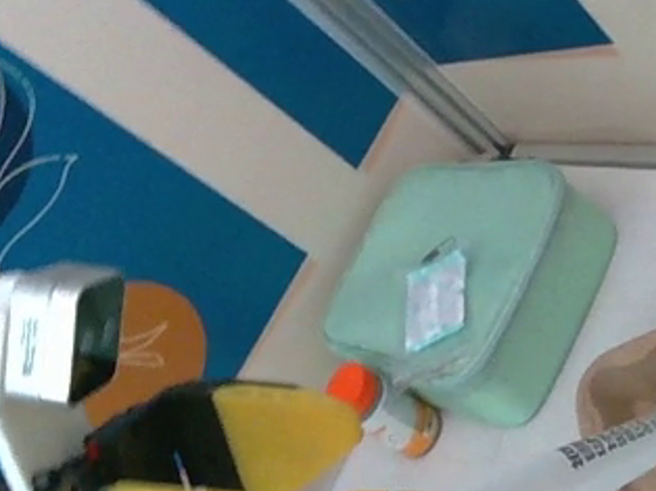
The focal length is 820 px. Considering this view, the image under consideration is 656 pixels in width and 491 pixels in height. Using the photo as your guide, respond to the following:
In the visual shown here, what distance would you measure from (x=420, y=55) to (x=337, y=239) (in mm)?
222

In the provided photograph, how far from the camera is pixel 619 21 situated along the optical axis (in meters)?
0.658

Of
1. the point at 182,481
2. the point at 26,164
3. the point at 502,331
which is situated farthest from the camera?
the point at 26,164

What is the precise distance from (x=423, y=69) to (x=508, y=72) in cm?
11.3

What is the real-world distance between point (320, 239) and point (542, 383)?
303 millimetres

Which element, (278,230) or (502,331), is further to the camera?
(278,230)

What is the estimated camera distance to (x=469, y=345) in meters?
0.678

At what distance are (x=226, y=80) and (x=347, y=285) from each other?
0.243 m

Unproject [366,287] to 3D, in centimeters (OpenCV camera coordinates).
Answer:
(4.1, 4.2, 83.8)

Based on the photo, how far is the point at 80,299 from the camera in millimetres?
270

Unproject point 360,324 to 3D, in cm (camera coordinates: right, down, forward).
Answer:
(3.3, 7.8, 81.2)

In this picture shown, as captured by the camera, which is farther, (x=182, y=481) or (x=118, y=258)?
(x=118, y=258)

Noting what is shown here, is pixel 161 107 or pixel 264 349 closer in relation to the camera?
pixel 161 107

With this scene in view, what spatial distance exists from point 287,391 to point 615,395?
33.0 centimetres

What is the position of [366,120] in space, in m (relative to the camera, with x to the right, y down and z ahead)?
(0.044, -0.139, 0.912)

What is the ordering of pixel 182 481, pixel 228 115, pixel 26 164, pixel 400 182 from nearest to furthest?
pixel 182 481 → pixel 26 164 → pixel 228 115 → pixel 400 182

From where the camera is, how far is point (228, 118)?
830 mm

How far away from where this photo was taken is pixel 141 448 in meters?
0.320

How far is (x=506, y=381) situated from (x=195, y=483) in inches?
15.37

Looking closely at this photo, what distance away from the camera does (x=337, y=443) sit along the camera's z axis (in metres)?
0.340

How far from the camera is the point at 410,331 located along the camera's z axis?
0.734m

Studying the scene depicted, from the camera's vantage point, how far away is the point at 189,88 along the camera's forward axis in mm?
807

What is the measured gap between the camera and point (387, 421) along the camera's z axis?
2.458 ft
